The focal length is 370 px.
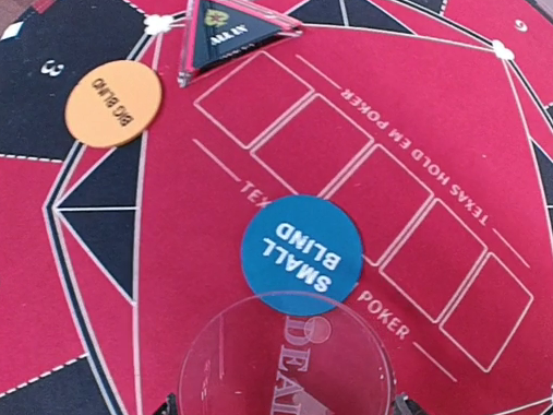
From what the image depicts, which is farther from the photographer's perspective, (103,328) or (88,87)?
(88,87)

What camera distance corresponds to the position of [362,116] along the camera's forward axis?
0.554 ft

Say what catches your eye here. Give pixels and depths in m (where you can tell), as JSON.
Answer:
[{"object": "orange disc", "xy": [112, 102], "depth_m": 0.160}, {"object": "blue disc", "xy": [301, 253], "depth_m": 0.145}, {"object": "clear dealer disc", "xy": [286, 390]}, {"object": "small dark triangle marker", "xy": [224, 24], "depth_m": 0.175}]

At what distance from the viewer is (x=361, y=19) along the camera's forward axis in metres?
0.188

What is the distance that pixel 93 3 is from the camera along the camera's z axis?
0.184 meters

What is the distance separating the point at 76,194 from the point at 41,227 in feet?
0.075

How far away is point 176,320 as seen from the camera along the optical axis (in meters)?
0.138

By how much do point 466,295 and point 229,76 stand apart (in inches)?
5.90

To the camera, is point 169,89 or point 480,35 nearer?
point 169,89

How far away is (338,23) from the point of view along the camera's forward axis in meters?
0.186

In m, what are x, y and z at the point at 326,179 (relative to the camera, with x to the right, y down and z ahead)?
(0.022, -0.012, 0.159)

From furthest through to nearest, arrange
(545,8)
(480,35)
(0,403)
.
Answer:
(545,8)
(480,35)
(0,403)

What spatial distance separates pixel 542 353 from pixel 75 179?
0.239 meters

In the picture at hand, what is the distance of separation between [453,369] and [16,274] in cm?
19.9

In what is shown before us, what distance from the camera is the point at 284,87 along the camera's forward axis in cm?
17.1

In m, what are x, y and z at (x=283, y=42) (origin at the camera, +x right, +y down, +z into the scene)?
(0.003, -0.086, 0.179)

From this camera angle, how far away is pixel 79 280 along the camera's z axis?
0.140 meters

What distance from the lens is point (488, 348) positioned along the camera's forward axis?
5.53 inches
